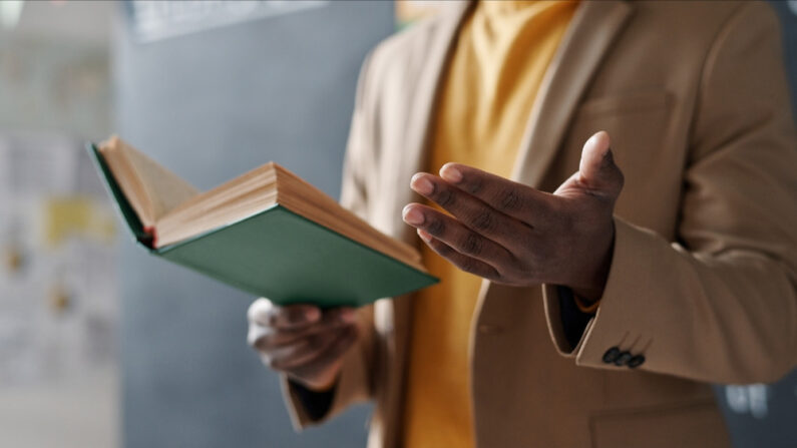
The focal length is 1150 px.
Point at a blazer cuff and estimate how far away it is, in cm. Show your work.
Position in the image: (613, 307)
Edges: (582, 365), (643, 229)
Apparent size = sqrt((643 - 582)**2 + (365 - 229)**2) = 149 px
Actual size ~ 12.3 cm
Distance = focal length * actual size / apparent size = 1150 * 12.3 / 149 = 94.9 cm
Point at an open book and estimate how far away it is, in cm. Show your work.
Position in the image: (259, 234)
Edges: (99, 170), (433, 282)
Apparent size = sqrt((433 - 99)**2 + (282 - 170)**2) = 352 px
Actual size ~ 31.9 cm
Distance = focal length * actual size / apparent size = 1150 * 31.9 / 352 = 104.2 cm
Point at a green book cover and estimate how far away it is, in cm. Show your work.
Position in the image: (281, 256)
Edges: (121, 213), (434, 283)
Apparent size = sqrt((434 - 121)**2 + (283 - 213)**2) = 321 px
Actual size ~ 29.5 cm
Distance = focal length * actual size / apparent size = 1150 * 29.5 / 321 = 105.7 cm
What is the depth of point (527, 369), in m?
1.110
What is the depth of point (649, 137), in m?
1.100
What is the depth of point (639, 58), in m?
1.123
